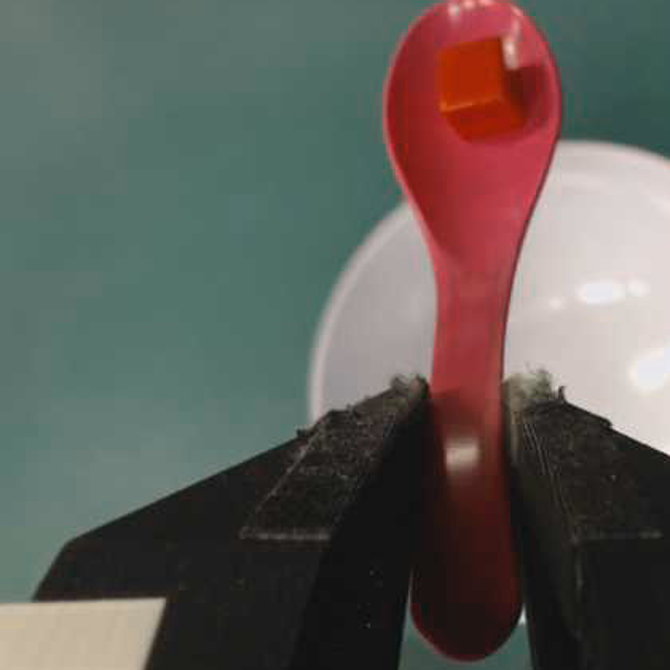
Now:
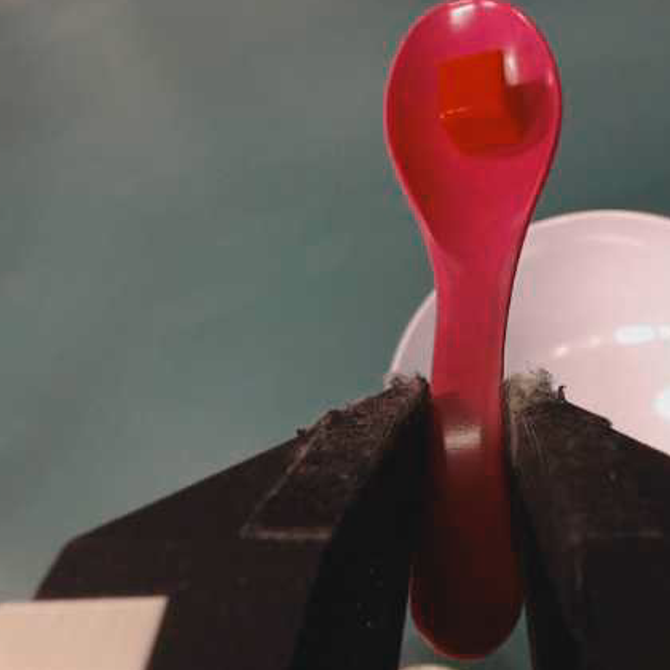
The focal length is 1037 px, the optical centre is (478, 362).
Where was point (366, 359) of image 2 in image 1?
[297, 333]
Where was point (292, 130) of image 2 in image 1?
[207, 71]
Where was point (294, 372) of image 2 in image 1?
[216, 350]
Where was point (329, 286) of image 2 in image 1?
[253, 249]
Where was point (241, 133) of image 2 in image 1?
[149, 77]
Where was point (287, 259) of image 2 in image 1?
[205, 220]
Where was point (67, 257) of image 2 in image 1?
out of view
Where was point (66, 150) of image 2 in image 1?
out of view
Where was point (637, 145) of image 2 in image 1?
[598, 73]
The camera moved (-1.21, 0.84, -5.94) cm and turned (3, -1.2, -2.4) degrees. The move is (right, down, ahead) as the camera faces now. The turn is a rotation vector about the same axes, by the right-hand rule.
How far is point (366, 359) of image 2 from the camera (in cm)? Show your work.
Match in image 1: (297, 333)
Lens distortion: small
With the camera's turn undone = (297, 333) rotated by (-3, 1.2, 2.4) degrees = (320, 380)
Parallax in x = 320 − 366 = -46 px
Pixels from centre = 320 − 478 = -158 px
Depth = (focal length × move right − pixels from centre × move ahead) / parallax = (1037 × (-1.21) − (-158) × (-5.94)) / (-46) = (-1254.77 − 938.52) / (-46) = -2193.29 / (-46) = 47.7 cm
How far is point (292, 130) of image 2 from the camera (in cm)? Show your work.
Match in image 1: (207, 71)
Lens distortion: small
With the camera's turn undone = (207, 71) rotated by (-3, 1.2, 2.4) degrees = (245, 120)
Parallax in x = 245 − 292 = -47 px
Pixels from centre = 245 − 478 = -233 px
Depth = (focal length × move right − pixels from centre × move ahead) / parallax = (1037 × (-1.21) − (-233) × (-5.94)) / (-47) = (-1254.77 − 1384.02) / (-47) = -2638.79 / (-47) = 56.1 cm
